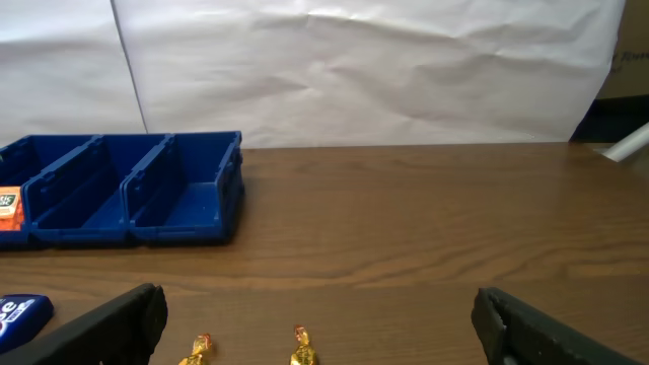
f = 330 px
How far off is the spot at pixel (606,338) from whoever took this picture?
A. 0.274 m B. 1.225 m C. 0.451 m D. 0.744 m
A
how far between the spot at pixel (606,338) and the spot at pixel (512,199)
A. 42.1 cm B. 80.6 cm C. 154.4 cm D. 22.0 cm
D
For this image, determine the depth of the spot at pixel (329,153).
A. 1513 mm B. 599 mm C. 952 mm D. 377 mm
B
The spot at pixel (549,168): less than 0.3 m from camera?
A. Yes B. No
B
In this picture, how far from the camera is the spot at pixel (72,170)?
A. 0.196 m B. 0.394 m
B
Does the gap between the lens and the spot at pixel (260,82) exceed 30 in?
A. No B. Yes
A
